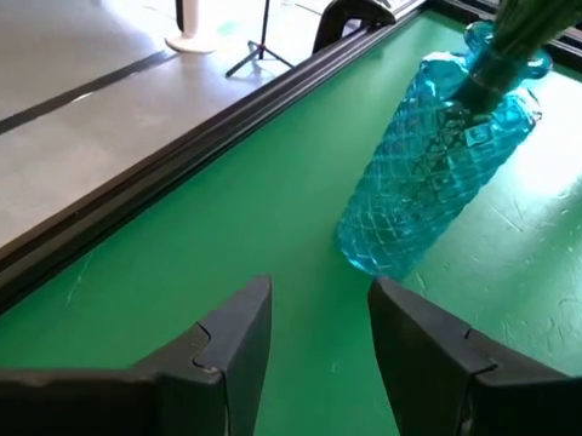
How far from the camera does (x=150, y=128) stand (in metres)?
1.814

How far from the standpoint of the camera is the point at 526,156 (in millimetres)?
356

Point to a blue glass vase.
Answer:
[429, 182]

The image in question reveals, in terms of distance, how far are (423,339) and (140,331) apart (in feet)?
0.522

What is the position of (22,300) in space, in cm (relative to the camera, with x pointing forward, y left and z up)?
(19.3, 13.4, -4.1)

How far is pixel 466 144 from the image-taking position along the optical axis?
0.519 ft

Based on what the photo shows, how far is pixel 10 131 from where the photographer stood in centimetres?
165.7

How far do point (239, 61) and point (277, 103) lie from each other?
7.318 feet

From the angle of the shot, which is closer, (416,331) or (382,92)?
(416,331)

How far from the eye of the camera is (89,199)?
22.4cm

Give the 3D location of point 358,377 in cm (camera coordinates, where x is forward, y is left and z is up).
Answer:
(19.6, -3.4, -8.0)

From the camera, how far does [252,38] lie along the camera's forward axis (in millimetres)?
2580

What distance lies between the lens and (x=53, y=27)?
90.25 inches

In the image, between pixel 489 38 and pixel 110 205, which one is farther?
pixel 110 205

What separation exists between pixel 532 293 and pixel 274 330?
0.170 metres

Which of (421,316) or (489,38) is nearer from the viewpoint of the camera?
(421,316)

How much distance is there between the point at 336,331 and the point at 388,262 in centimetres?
4.9

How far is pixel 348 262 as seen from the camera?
0.243m
